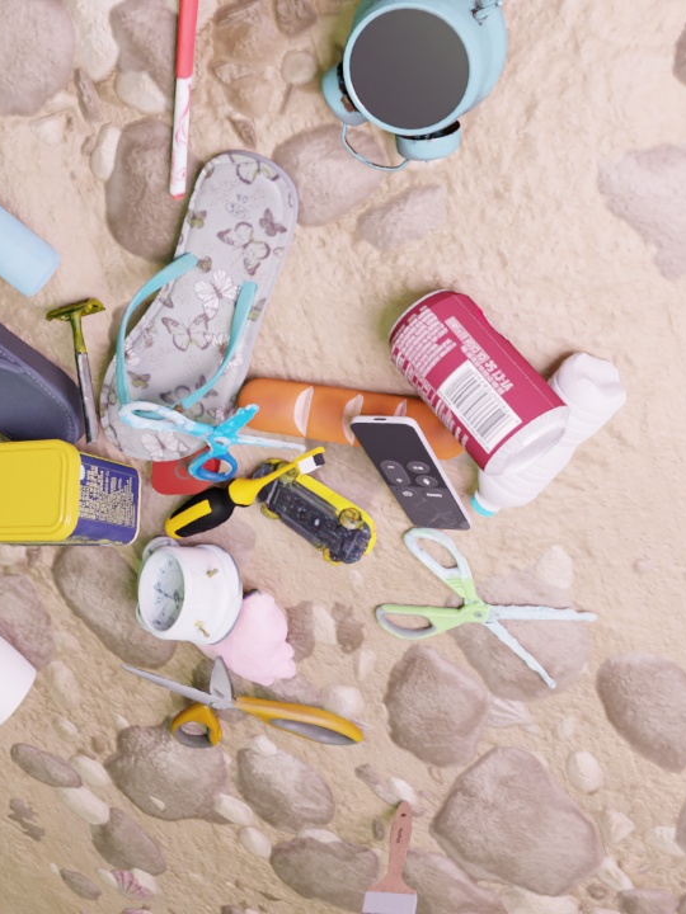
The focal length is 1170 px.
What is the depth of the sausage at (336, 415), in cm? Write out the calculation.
Edges: (236, 401), (449, 431)
True size parallel to the image plane ≈ 15.0 cm
Size in pixels = √((449 - 236)² + (431 - 401)²) = 215 px
Depth = focal length × true size / size in pixels = 1170 × 15.0 / 215 = 81.6 cm
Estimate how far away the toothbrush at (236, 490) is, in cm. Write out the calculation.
Edges: (163, 529), (322, 458)
True size parallel to the image plane ≈ 13.4 cm
Size in pixels = √((322 - 163)² + (529 - 458)²) = 174 px
Depth = focal length × true size / size in pixels = 1170 × 13.4 / 174 = 90.1 cm
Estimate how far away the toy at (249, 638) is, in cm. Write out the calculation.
Edges: (236, 620), (296, 673)
True size parallel to the image plane ≈ 6.7 cm
Size in pixels = √((296 - 236)² + (673 - 620)²) = 80 px
Depth = focal length × true size / size in pixels = 1170 × 6.7 / 80 = 98.0 cm
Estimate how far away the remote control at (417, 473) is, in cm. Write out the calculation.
Edges: (375, 415), (451, 529)
True size parallel to the image plane ≈ 9.5 cm
Size in pixels = √((451 - 375)² + (529 - 415)²) = 137 px
Depth = focal length × true size / size in pixels = 1170 × 9.5 / 137 = 81.1 cm
